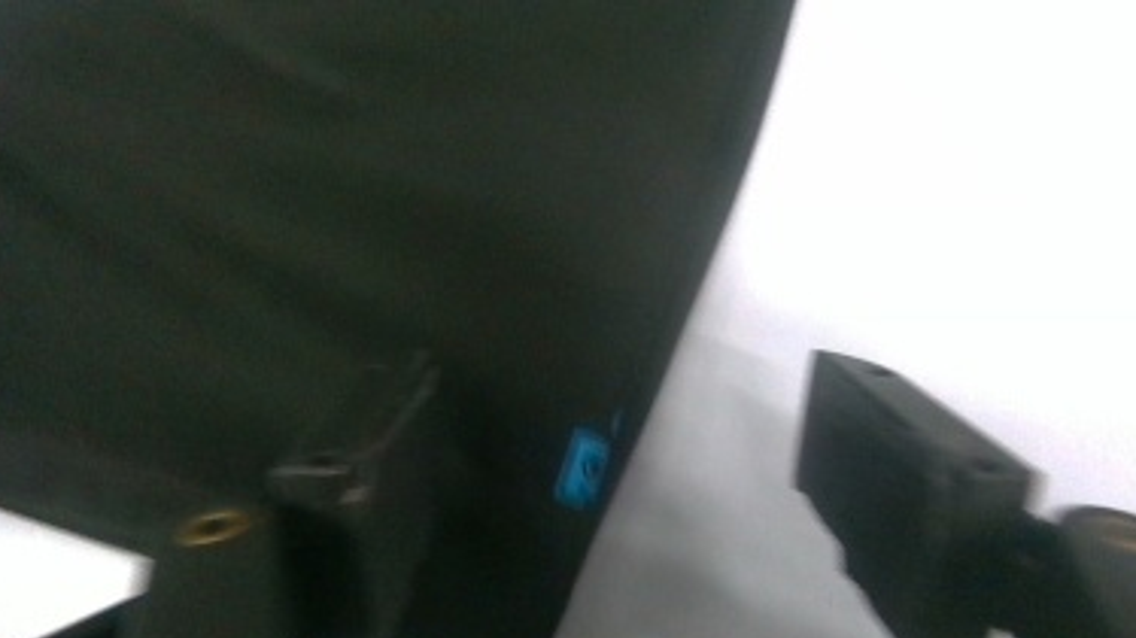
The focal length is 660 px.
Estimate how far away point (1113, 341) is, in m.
0.13
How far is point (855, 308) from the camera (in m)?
0.14
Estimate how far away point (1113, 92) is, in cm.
15.5
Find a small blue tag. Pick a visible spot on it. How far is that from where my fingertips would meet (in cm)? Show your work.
Where the fingertips would meet: at (603, 402), depth ~ 11.2 cm
Small blue tag: at (587, 463), depth ~ 12.1 cm
Forward = object depth - fingertip depth = 12.1 - 11.2 = 0.9 cm
Right of the fingertips ~ -0.2 cm
Down from the fingertips ~ 1.2 cm
Distance = sqrt(forward**2 + right**2 + down**2) = sqrt(0.9**2 + (-0.2)**2 + 1.2**2) = 1.5 cm
